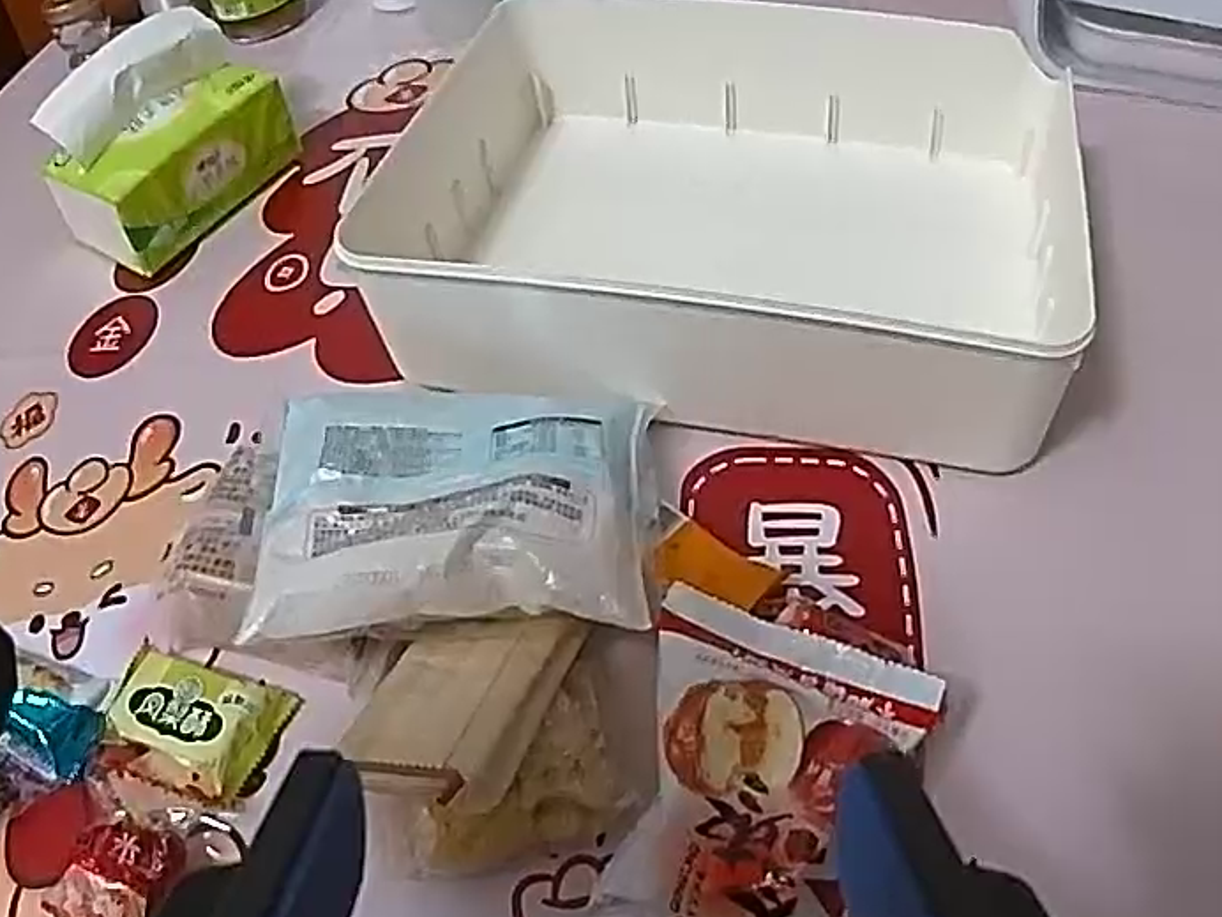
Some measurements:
How broad is the pale blue packet at pixel (414, 507)? No need to be exact.
0.14 metres
What's the camera depth reading for the white rectangular plastic tray at pixel (776, 219)? No need to be exact.
0.56 metres
Depth estimate for the pale blue packet at pixel (414, 507), please. No need to be exact.
0.39 metres
